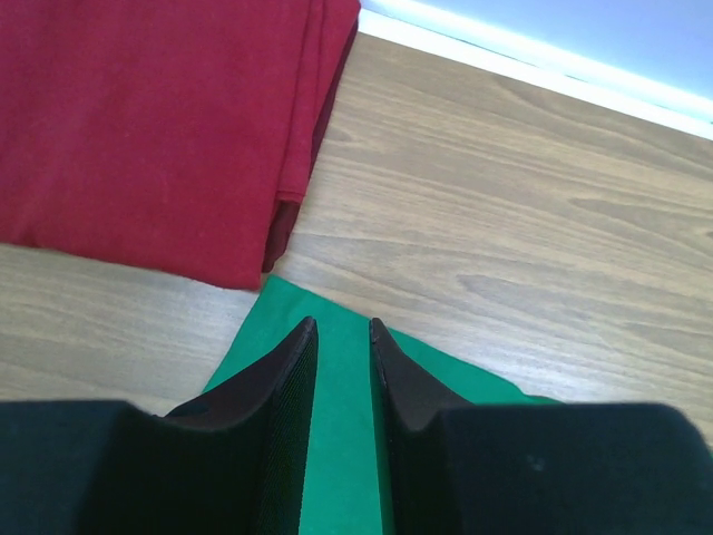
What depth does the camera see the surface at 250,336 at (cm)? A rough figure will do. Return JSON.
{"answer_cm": 25}
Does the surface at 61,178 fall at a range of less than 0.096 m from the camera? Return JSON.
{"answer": false}
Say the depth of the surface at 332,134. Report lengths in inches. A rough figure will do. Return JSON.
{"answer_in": 11}
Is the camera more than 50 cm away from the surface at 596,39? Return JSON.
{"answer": false}
